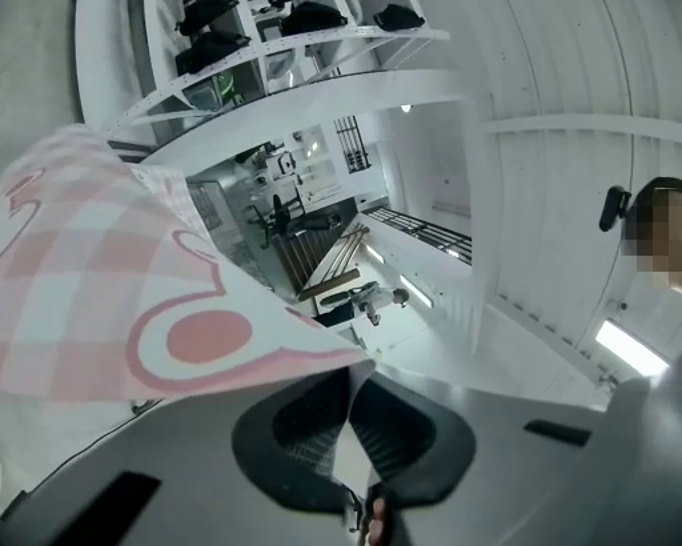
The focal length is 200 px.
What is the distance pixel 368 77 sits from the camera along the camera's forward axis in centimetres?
85.2

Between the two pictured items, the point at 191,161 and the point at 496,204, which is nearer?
the point at 191,161

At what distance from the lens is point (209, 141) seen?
857 mm

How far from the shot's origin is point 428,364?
286.7cm

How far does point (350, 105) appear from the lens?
0.98 m

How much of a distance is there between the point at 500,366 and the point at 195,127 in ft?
13.05

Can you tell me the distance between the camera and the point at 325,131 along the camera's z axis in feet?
14.82

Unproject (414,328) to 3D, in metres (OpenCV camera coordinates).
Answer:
(1.298, 0.986, 3.387)

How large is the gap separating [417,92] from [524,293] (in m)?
2.16

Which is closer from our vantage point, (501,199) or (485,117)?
(485,117)

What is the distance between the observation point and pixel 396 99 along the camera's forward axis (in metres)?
1.02

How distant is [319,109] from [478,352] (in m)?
3.48

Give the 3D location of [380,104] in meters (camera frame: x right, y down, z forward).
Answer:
(0.249, -1.069, 1.028)

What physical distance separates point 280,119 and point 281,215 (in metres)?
1.30

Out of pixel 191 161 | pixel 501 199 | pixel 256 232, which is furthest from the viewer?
pixel 256 232

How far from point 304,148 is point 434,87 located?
4423mm

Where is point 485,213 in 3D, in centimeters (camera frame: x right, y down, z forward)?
(131.2, -52.6, 154.8)

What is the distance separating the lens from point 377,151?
5015 mm

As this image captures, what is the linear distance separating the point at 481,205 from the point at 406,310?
2.51m

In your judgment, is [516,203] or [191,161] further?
[516,203]

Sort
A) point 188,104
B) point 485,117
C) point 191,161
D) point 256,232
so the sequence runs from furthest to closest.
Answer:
1. point 256,232
2. point 485,117
3. point 191,161
4. point 188,104

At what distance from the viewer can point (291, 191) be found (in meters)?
2.25

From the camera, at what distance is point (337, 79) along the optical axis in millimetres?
815
